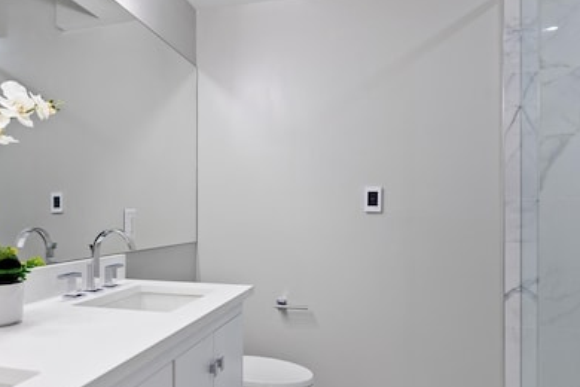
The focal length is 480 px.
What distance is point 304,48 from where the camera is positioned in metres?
2.58

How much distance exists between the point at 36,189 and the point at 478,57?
2.02 meters

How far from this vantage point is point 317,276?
2.50 m

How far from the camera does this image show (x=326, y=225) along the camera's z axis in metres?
2.50

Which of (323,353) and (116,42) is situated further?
(323,353)

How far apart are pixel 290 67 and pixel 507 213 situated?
125 cm

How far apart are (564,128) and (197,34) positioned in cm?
182

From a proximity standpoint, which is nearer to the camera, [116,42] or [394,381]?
[116,42]

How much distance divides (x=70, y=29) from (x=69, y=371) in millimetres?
1291

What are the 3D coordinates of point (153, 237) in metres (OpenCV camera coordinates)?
(-0.64, 0.21, 2.20)

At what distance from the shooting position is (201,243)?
2643mm

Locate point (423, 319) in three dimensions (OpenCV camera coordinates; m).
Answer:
(0.63, 0.61, 2.40)

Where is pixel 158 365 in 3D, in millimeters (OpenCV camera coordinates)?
(-294, 385, 1028)

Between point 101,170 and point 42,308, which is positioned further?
point 101,170

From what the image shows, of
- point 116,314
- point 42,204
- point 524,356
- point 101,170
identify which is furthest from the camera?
point 524,356

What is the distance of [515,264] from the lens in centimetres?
232

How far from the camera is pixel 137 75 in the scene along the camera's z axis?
2136 mm

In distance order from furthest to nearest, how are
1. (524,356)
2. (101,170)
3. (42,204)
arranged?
1. (524,356)
2. (101,170)
3. (42,204)

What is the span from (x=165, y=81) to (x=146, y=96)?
0.68 ft

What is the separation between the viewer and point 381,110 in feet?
8.15

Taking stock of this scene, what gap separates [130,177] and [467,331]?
171 centimetres

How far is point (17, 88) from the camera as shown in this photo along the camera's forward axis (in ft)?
4.15

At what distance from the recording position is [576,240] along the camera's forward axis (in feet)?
6.38
